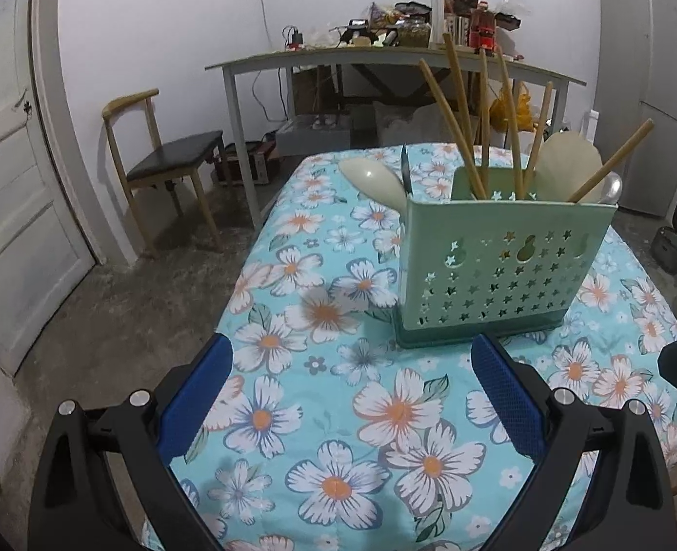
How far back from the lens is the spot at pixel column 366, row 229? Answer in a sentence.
The spot at pixel column 366, row 229 lies at roughly 38.7 cm from the camera.
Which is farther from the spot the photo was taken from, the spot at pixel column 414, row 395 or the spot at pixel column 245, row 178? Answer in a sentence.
Of the spot at pixel column 414, row 395 and the spot at pixel column 245, row 178, the more distant from the viewpoint is the spot at pixel column 245, row 178.
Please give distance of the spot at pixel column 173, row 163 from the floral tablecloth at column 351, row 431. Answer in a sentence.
The segment joining the spot at pixel column 173, row 163 and the floral tablecloth at column 351, row 431 has a length of 107.3 cm.
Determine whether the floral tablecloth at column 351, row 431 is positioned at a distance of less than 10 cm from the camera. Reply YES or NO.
NO
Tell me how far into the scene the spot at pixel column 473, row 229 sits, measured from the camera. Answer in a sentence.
From the lens, the spot at pixel column 473, row 229 is about 17.8 cm away.
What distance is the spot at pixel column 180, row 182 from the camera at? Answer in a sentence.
The range from the camera to the spot at pixel column 180, row 182 is 140.2 cm.
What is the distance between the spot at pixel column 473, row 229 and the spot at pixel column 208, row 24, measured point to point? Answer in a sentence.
As the crow flies, the spot at pixel column 473, row 229 to the spot at pixel column 208, row 24 is 194.6 cm.
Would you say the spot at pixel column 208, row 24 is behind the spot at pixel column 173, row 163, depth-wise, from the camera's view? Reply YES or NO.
YES
